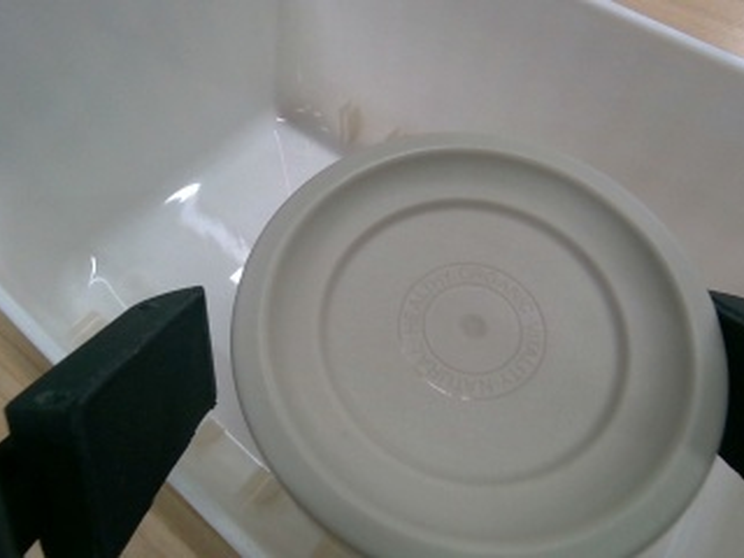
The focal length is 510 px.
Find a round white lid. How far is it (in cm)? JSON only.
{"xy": [482, 361], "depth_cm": 8.6}
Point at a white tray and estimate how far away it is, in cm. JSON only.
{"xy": [136, 119], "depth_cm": 17.1}
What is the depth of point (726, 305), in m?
0.077
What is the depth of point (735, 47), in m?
0.273
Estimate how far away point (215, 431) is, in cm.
15.8
